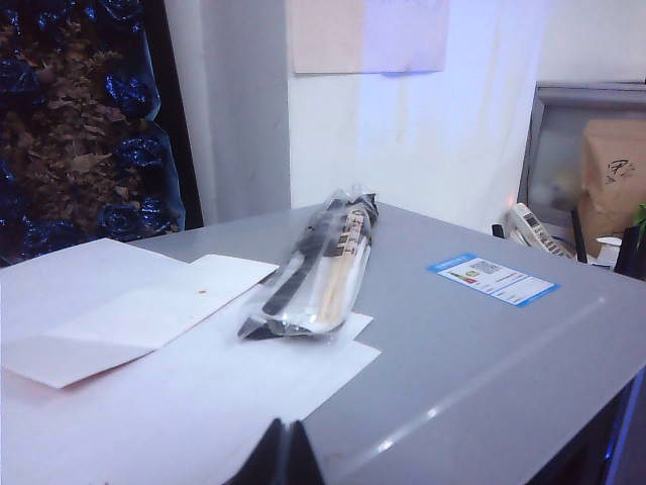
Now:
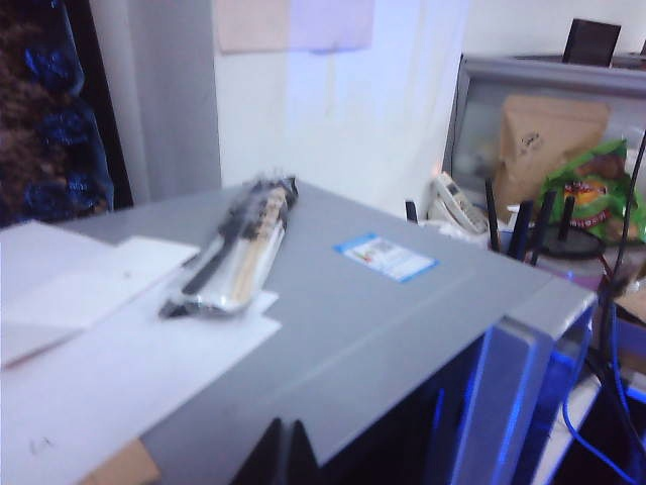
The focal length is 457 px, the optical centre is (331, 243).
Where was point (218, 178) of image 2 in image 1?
[288, 202]
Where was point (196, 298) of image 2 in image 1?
[280, 316]
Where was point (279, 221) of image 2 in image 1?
[363, 237]
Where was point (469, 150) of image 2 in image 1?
[546, 180]
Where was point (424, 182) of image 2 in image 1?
[498, 213]
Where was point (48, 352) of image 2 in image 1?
[113, 373]
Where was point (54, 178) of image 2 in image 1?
[127, 201]
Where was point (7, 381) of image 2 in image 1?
[65, 405]
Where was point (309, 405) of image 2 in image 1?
[433, 457]
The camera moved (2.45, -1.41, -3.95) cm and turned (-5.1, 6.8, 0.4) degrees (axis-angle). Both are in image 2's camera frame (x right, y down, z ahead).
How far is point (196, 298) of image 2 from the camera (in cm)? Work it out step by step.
Match in image 1: (280, 316)
Lens distortion: small
With the camera's turn undone = (280, 316) rotated by (5.1, -6.8, -0.4) degrees = (225, 276)
Shift in x = 225 - 196 = 29 px
Pixels from centre = 225 - 331 = -106 px
Depth = (focal length * move right - pixels from centre * move ahead) / shift = (457 * 2.45 - (-106) * (-3.95)) / 29 = (1119.65 - 418.7) / 29 = 700.95 / 29 = 24.2 cm
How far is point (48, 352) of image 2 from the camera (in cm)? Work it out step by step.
Match in image 1: (113, 373)
Lens distortion: small
With the camera's turn undone = (113, 373) rotated by (5.1, -6.8, -0.4) degrees = (49, 339)
Shift in y = 339 - 352 = -13 px
Pixels from centre = 339 - 243 = 96 px
Depth = (focal length * move down - pixels from centre * move ahead) / shift = (457 * (-1.41) - 96 * (-3.95)) / (-13) = (-644.37 - (-379.2)) / (-13) = -265.17 / (-13) = 20.4 cm
